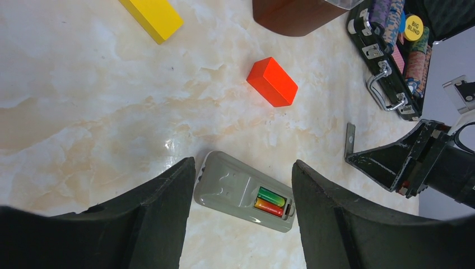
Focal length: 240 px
Q1. Which of the little red block at (269, 79) or the red-orange cylindrical battery at (262, 204) has the larger y coordinate if y increases upward in the image?
A. the red-orange cylindrical battery
B. the little red block
A1. B. the little red block

Q2. Suppose the photo is turned upside down. Does the red-orange cylindrical battery at (262, 204) end up nearer the top than the little red block at (269, 79)?
A. no
B. yes
A2. B. yes

